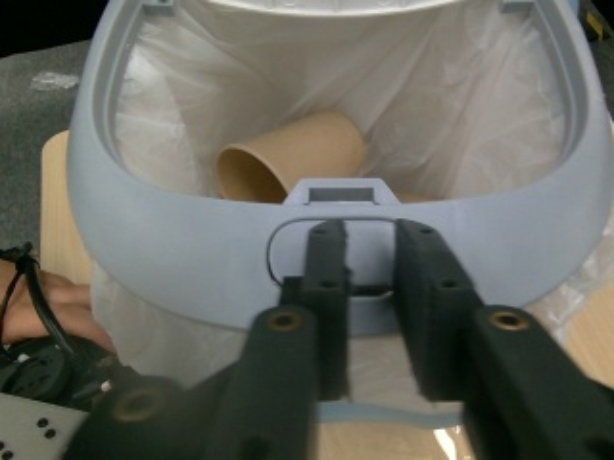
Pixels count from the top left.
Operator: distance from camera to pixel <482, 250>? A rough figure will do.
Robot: around 10 centimetres
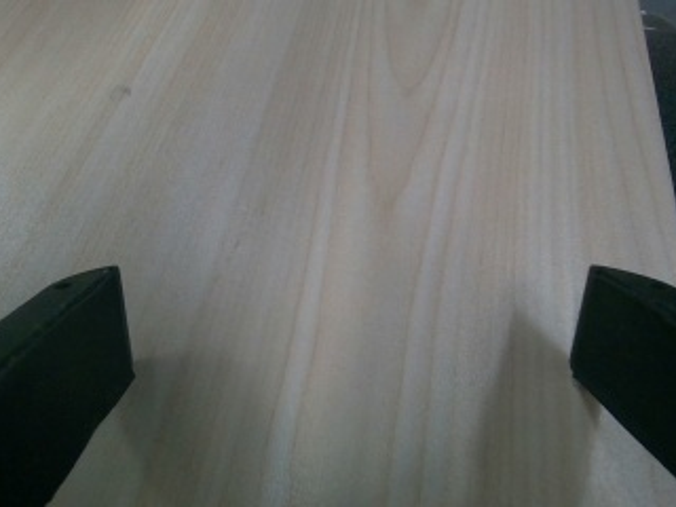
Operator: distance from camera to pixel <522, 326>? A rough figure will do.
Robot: around 10 centimetres
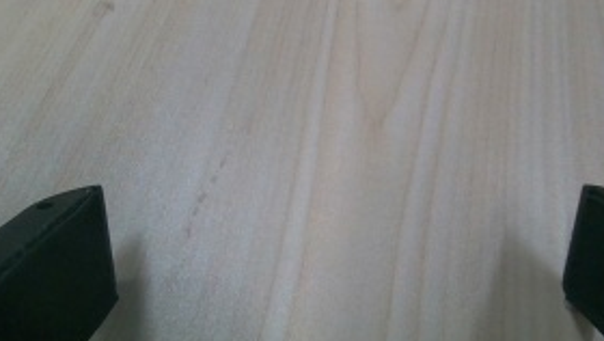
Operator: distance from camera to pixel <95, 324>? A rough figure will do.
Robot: around 8 centimetres
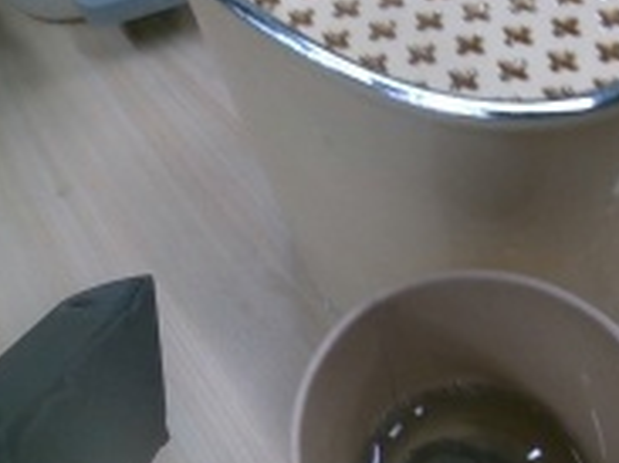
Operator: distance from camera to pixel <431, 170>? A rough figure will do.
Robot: around 14 centimetres
